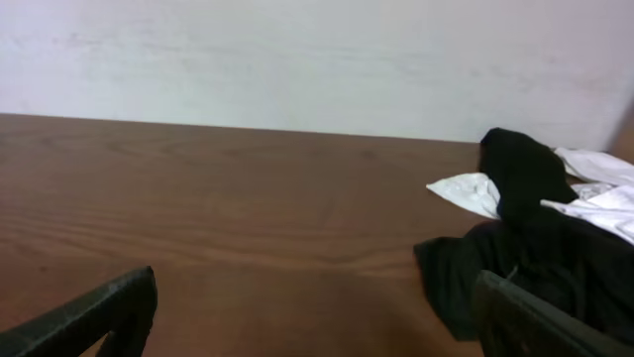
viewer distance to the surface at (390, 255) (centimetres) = 33.9
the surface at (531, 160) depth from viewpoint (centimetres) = 47.4
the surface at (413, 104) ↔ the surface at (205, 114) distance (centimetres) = 38.5
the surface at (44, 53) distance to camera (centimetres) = 56.6
